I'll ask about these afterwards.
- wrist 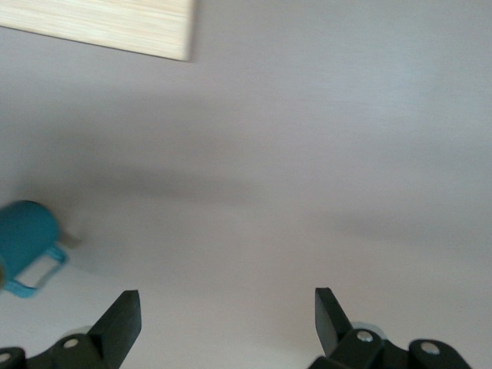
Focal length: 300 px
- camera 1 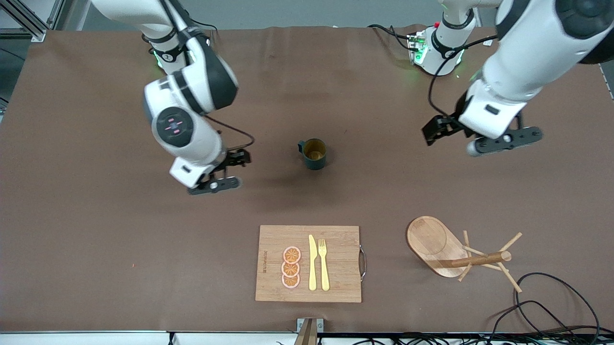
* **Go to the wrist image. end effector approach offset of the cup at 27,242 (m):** 0.17
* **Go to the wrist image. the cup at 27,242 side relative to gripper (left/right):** left
